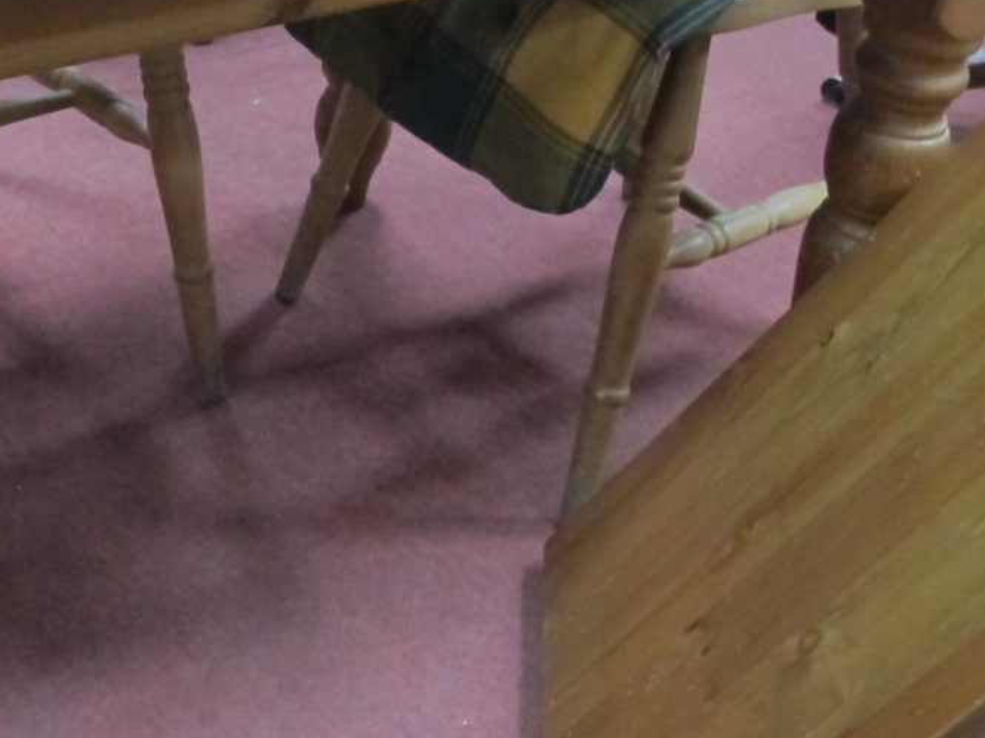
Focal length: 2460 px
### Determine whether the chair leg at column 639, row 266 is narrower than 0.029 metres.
No.

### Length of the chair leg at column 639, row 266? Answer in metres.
0.44

